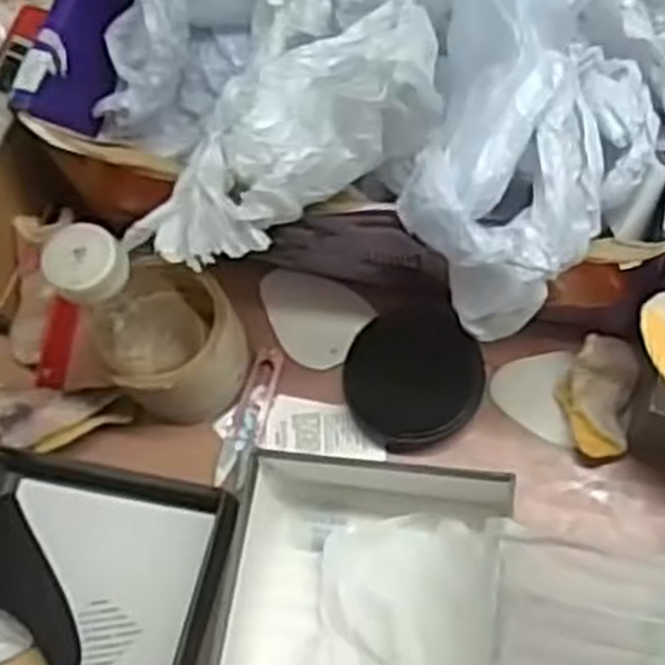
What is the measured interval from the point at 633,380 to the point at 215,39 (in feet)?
1.18

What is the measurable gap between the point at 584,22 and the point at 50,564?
0.48 m

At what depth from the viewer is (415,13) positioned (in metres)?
0.55

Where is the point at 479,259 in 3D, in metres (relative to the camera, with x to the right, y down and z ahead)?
(0.074, -0.036, 0.477)

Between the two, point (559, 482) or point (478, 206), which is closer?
point (478, 206)

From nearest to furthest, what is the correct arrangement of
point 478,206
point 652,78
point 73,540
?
point 478,206
point 652,78
point 73,540

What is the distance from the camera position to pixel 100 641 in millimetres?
631

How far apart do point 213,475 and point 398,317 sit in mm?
162

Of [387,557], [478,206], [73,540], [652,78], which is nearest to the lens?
[478,206]

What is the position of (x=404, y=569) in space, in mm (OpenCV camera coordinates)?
(46, 148, 595)

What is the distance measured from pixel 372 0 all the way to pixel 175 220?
17.7cm

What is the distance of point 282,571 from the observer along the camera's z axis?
0.62 metres

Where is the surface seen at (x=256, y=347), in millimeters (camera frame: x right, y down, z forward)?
(-49, 11, 680)

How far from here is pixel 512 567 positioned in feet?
1.70

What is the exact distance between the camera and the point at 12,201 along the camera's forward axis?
0.67 meters

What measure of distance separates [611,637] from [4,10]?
2.005 feet

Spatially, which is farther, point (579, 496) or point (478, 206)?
point (579, 496)

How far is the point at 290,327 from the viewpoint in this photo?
70.8 centimetres

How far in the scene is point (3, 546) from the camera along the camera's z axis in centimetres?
64.3

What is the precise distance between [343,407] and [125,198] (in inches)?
8.05

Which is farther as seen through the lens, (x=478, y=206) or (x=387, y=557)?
(x=387, y=557)

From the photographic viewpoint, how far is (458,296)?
528 mm

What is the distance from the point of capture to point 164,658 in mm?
612
